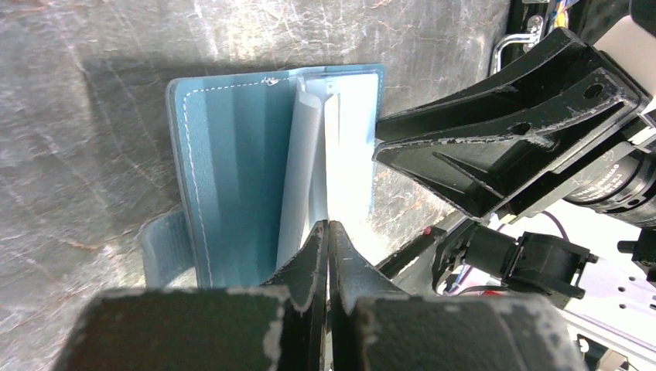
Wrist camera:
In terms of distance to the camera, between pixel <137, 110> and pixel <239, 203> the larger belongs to pixel <239, 203>.
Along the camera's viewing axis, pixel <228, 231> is 16 centimeters out.
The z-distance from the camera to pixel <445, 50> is 27 centimeters.
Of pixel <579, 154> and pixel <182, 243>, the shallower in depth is pixel <182, 243>.
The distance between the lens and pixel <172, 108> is 12 centimeters.
